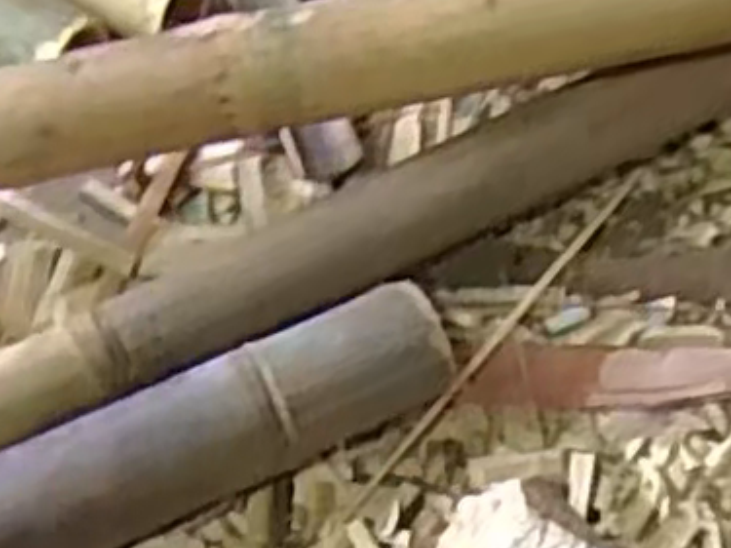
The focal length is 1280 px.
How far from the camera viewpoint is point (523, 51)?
61.0 centimetres

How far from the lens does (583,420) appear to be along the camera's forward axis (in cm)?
59.5

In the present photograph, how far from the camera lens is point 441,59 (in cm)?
60.0

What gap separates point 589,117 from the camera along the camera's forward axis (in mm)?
644

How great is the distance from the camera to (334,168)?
0.650m

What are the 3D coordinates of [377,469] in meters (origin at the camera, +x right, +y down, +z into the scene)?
(0.005, 0.089, 0.578)

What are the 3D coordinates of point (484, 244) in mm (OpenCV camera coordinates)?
(58, -13, 647)

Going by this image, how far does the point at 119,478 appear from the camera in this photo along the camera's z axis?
51.2 centimetres

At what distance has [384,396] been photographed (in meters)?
0.550

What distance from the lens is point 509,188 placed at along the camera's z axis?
2.057ft

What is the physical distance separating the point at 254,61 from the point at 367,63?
52 mm

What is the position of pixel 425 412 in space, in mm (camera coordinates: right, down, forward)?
(27, 64, 589)

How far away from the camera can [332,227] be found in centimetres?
59.4
